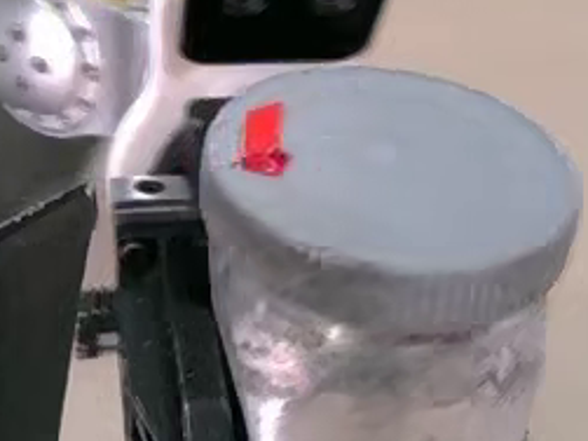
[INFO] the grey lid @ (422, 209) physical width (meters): 0.044
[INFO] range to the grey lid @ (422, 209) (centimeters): 10.6
